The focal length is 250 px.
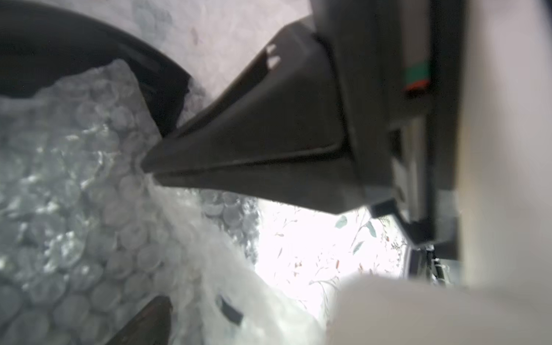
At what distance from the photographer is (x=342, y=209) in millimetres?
77

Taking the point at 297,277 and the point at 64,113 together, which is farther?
the point at 297,277

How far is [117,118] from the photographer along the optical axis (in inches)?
4.02

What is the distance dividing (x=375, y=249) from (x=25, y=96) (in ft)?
0.94

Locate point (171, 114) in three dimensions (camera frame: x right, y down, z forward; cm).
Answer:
(-5.2, -2.7, 12.3)

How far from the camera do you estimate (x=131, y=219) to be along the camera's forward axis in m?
0.10

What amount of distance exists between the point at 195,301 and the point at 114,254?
0.04 m

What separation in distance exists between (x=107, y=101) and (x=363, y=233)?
237 millimetres

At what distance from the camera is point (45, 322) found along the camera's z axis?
0.271 ft

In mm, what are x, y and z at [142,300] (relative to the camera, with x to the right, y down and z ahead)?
(-54, 49, 102)

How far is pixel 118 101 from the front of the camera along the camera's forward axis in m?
0.10

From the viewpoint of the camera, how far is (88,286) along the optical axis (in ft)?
0.30

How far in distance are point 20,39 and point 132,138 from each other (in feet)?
0.15

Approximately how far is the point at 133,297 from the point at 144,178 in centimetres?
4.5

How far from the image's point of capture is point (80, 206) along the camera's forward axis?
0.299 feet

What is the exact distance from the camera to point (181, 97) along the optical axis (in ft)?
0.42

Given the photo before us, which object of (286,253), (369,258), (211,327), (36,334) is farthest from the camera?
(369,258)

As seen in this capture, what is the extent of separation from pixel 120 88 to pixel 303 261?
154 millimetres

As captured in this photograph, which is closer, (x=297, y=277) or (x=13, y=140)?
(x=13, y=140)

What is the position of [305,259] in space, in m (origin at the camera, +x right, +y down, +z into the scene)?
(0.023, 0.062, 0.190)

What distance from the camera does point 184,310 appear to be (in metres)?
0.11

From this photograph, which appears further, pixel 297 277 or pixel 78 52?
pixel 297 277

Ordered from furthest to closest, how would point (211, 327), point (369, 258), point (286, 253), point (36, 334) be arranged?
point (369, 258)
point (286, 253)
point (211, 327)
point (36, 334)
